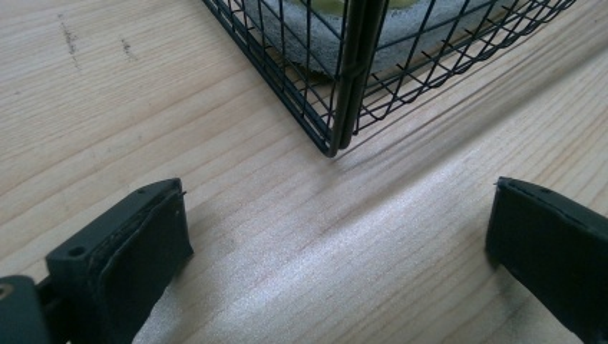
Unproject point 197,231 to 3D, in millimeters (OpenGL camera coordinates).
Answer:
(-34, -19, -100)

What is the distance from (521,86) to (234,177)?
4.72 inches

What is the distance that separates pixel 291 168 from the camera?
0.361 feet

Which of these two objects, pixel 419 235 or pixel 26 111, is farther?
pixel 26 111

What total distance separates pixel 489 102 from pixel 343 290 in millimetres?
93

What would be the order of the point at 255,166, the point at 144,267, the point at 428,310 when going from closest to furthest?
the point at 144,267 → the point at 428,310 → the point at 255,166

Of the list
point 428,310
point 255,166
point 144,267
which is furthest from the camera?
point 255,166

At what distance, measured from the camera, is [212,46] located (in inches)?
5.40

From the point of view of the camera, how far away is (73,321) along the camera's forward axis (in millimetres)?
54

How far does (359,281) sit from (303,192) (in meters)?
0.033

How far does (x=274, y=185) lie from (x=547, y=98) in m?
0.114

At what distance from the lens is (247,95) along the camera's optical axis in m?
0.125

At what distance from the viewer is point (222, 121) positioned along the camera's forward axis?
119 millimetres

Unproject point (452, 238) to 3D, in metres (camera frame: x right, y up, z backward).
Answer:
(0.047, -0.021, -0.098)

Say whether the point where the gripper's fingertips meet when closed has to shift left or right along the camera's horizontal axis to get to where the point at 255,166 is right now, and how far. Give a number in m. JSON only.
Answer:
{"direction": "left", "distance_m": 0.027}

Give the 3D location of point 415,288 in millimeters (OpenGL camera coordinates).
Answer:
(33, -34, -92)

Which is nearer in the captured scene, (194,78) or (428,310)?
(428,310)

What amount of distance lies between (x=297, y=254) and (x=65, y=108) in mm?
109

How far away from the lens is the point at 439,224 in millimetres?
100

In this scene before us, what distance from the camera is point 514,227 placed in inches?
3.08

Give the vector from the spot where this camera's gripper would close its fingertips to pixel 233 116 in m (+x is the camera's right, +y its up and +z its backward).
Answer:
(-0.037, 0.029, -0.006)

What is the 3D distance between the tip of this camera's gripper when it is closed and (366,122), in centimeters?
3.0

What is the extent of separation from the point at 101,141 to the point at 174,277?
0.199ft

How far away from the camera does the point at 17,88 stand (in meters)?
0.127

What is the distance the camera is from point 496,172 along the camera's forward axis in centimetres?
10.9

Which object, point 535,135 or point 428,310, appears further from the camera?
point 535,135

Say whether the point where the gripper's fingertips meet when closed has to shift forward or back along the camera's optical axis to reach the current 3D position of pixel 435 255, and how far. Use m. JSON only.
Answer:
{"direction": "back", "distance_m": 0.018}
